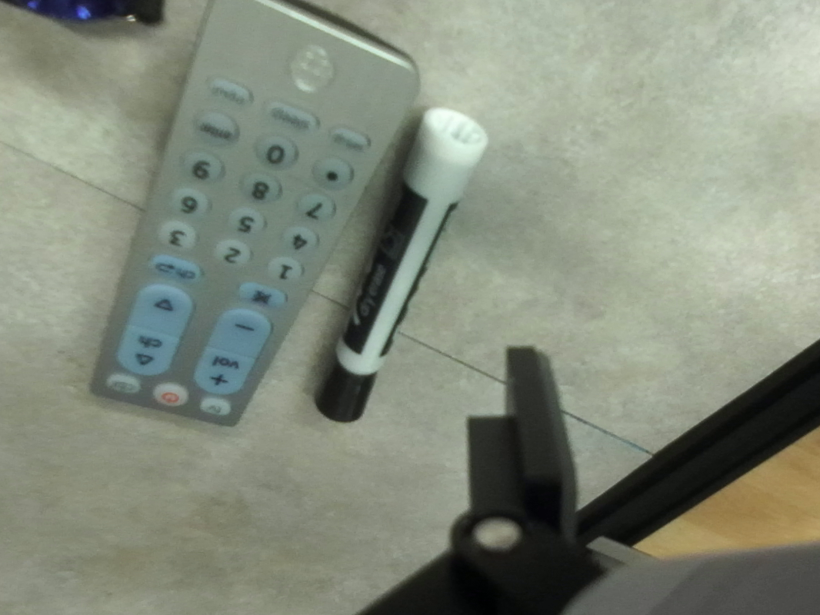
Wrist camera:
(1) Tell me how wide the remote at <255, 202> is.
Options: 8 cm | 5 cm
Solution: 5 cm
(2) Which of these two is further from the camera: the remote at <255, 202>, the marker at <394, 270>?
Options: the remote | the marker
Solution: the marker
